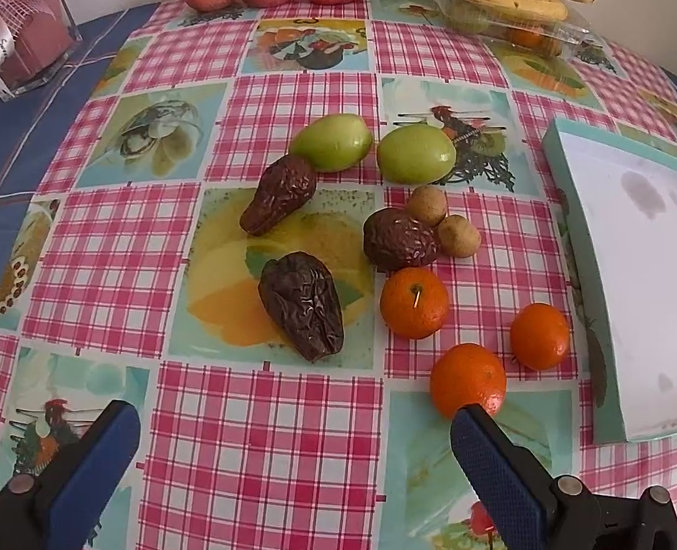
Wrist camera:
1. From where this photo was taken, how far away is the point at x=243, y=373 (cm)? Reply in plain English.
18 cm, roughly.
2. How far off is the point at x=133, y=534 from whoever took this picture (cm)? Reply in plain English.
About 14 cm from the camera.
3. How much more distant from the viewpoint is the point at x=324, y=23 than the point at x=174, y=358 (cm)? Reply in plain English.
Approximately 14 cm.
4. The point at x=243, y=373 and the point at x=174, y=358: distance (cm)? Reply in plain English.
I'd say 4 cm.
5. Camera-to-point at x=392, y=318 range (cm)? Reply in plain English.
About 18 cm from the camera.
